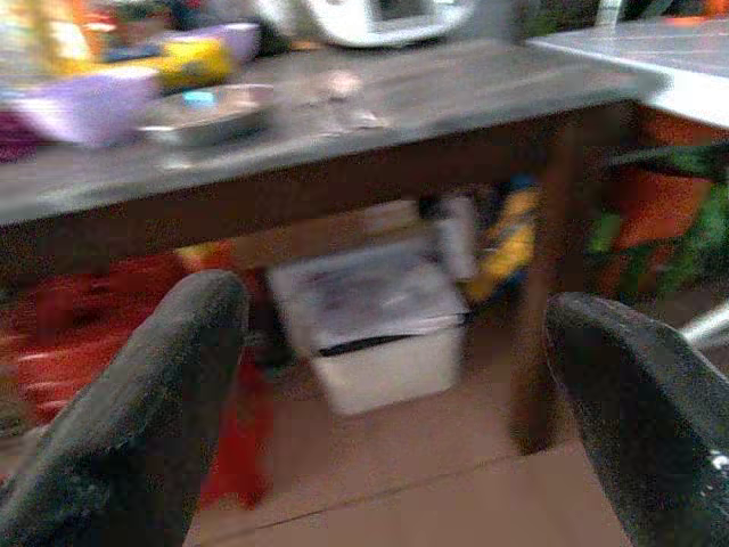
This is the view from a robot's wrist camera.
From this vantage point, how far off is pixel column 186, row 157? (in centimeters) 44.3 centimeters.
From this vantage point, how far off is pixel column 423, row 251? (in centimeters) 105.6 centimeters.
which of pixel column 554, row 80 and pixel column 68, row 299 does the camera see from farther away Pixel column 68, row 299.
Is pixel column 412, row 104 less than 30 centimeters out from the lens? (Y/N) N.
